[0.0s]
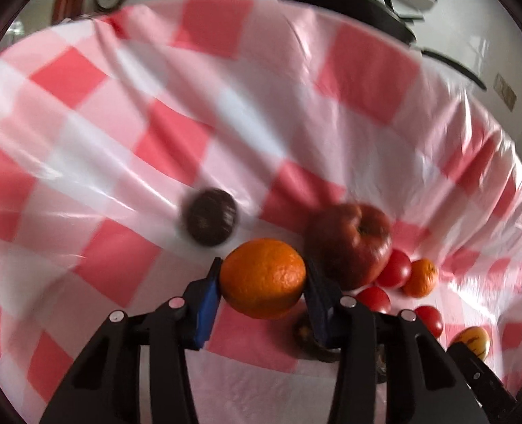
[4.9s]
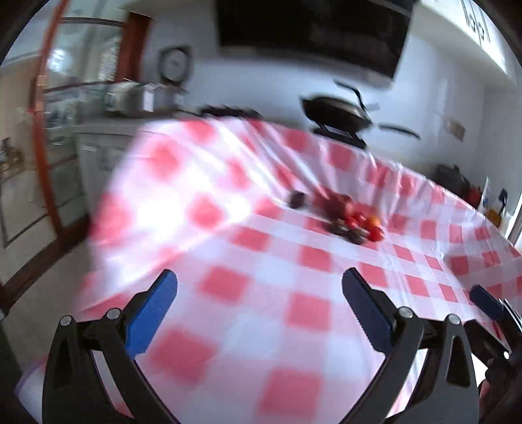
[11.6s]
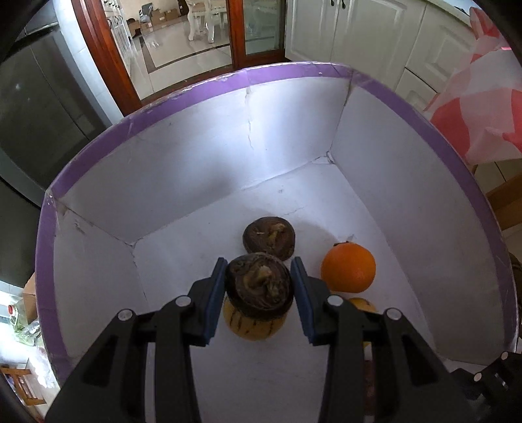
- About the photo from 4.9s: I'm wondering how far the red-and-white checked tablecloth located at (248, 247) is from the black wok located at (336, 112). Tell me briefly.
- ~54.8 centimeters
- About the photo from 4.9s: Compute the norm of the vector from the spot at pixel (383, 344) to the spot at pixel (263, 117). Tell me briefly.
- roughly 108.6 centimeters
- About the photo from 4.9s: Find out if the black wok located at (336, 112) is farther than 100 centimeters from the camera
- No
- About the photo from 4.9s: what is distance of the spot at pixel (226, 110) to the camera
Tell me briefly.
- I'd say 71.2 centimeters.
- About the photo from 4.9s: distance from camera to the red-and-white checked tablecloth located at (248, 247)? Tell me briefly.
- Looks like 32.1 centimeters.
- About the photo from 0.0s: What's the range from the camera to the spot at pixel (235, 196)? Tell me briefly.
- The depth is 15.7 centimeters.
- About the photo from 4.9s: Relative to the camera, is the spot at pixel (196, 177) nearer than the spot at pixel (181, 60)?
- Yes
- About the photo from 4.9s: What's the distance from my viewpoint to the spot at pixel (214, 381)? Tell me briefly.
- Around 13.6 centimeters.
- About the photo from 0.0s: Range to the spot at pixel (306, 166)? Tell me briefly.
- Roughly 14.0 centimeters from the viewpoint.
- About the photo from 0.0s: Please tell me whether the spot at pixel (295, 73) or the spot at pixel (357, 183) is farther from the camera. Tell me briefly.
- The spot at pixel (357, 183) is farther.
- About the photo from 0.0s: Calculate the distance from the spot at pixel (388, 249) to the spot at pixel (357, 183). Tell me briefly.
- My estimate is 5.2 centimeters.
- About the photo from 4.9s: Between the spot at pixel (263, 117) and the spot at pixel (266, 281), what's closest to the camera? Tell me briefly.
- The closer one is the spot at pixel (266, 281).
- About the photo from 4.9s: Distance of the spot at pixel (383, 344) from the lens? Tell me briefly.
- It's about 5.6 centimeters away.
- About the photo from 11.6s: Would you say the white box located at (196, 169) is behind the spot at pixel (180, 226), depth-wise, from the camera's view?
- No
